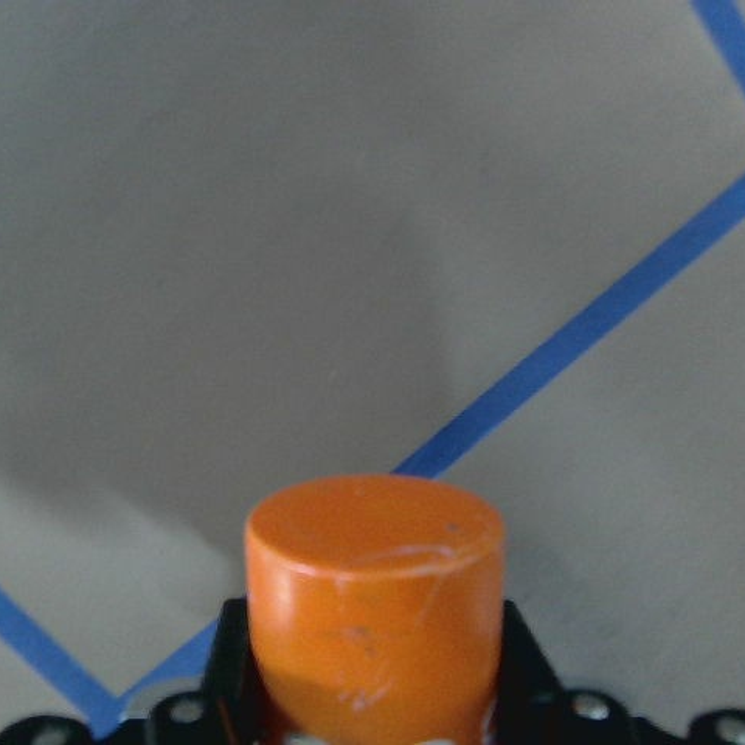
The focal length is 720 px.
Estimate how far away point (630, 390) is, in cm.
19.9
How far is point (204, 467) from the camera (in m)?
0.19
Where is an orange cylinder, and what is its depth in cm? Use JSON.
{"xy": [374, 573], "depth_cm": 12.1}
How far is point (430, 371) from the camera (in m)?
0.19
